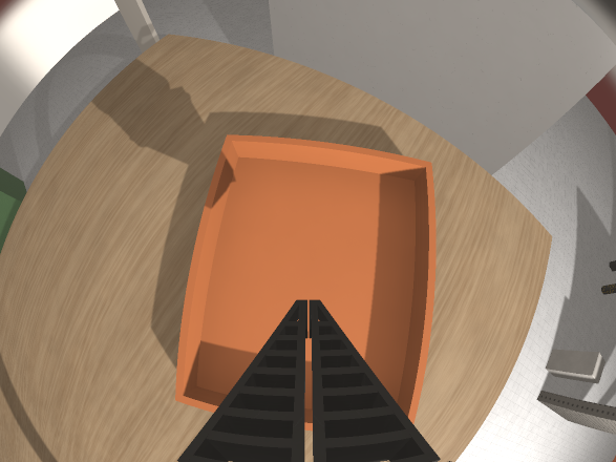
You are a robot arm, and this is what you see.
In tool terms, how much left/right and up/down until the tool tip points at the point at (x=270, y=218)? (in centimeters) Leave out the unit. Positive means right and up.

(-3.1, 1.7)

Which way should the end effector shift to line up with the point at (x=407, y=122), left or right?

right

camera view, up or down, to get the fingers pointed at the point at (x=407, y=122)

up

What lateral offset do the fingertips have to make up to be aligned with the tray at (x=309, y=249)? (in centimeters) Leave out the unit. Use signs: + is right.

0.1

